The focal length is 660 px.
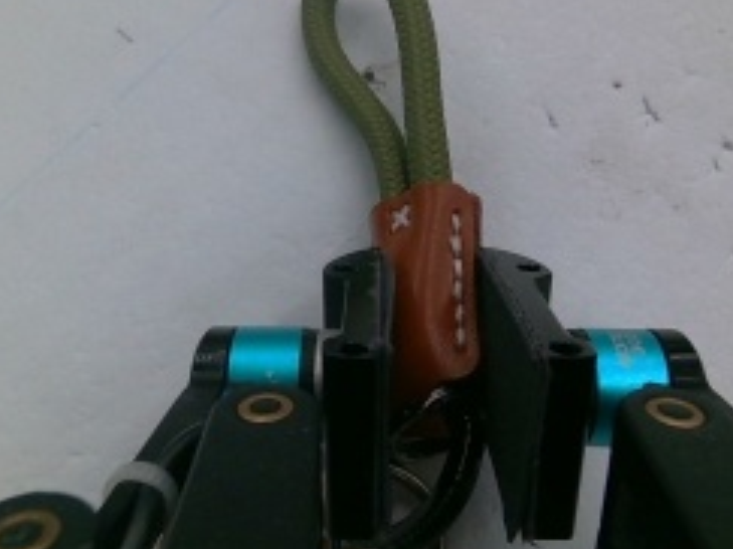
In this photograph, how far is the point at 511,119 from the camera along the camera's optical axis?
0.447 feet

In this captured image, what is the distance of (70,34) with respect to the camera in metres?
0.150

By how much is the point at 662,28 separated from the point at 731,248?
0.173 feet

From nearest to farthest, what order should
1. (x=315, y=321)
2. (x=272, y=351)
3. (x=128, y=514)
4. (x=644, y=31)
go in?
(x=128, y=514) → (x=272, y=351) → (x=315, y=321) → (x=644, y=31)

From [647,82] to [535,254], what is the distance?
47 millimetres

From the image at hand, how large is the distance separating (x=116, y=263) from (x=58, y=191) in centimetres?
2.2

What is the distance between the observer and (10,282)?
128 mm

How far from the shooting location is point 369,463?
0.253 ft

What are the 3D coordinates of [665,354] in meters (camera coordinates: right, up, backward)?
(0.036, -0.010, -0.079)

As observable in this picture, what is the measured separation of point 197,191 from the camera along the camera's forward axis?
0.438ft

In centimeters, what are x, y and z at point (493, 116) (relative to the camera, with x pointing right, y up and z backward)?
(2.6, 3.3, -13.7)

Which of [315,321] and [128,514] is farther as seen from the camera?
[315,321]

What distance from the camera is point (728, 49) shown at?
14.0 cm

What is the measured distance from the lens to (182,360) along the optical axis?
121 millimetres

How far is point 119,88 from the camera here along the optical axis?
144 mm

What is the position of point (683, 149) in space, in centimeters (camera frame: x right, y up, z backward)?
(6.4, 2.5, -13.2)

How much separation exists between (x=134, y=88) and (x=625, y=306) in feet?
0.366

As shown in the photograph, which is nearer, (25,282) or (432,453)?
(432,453)

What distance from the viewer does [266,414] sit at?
70 mm

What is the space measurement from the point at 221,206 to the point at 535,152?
0.212 ft

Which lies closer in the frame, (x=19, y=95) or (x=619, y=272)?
(x=619, y=272)

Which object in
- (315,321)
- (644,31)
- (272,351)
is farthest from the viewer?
(644,31)
